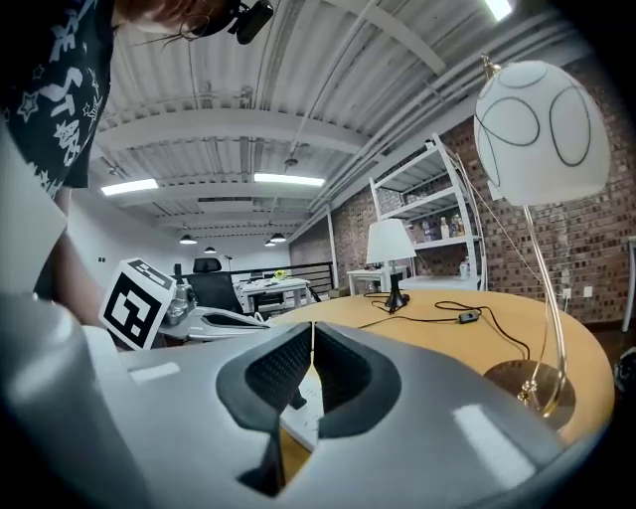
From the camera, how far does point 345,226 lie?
3248mm

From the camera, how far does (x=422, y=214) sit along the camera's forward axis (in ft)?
5.210

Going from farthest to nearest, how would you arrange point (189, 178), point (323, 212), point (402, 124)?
point (323, 212) > point (189, 178) > point (402, 124)

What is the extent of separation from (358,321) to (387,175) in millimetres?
2397

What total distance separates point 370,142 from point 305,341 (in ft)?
7.507

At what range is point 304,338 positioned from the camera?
0.096m

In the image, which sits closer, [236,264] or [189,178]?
[189,178]

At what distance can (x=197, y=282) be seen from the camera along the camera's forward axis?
4.086ft

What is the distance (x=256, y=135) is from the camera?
137.5cm

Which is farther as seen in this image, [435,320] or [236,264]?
[236,264]

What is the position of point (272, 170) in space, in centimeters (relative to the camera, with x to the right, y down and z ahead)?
(-88.0, -152.1, 258.5)

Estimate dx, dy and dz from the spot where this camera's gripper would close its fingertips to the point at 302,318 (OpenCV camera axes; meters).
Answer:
(-0.057, 0.219, 0.449)

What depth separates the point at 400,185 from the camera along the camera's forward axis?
166.2 centimetres

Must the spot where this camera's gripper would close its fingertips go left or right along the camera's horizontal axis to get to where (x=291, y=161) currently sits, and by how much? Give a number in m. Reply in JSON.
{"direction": "left", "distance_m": 0.355}

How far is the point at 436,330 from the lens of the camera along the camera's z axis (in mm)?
299

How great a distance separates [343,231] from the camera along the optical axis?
3.320 meters

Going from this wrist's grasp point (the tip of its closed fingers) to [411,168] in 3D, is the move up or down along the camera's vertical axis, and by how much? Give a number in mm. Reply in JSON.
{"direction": "up", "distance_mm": 877}

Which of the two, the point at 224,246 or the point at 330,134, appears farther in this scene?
the point at 224,246

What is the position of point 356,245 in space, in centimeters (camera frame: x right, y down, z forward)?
(76.1, -9.9, 296.5)

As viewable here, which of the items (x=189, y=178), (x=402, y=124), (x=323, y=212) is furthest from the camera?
(x=323, y=212)

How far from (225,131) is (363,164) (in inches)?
78.59

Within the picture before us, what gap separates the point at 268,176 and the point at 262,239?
3000mm

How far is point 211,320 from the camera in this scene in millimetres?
162

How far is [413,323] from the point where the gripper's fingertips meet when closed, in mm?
426

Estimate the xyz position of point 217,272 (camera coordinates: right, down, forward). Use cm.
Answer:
(-108.8, 24.6, 140.5)

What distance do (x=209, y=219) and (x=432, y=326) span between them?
4.820 m

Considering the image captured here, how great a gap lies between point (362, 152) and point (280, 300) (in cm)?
322.6
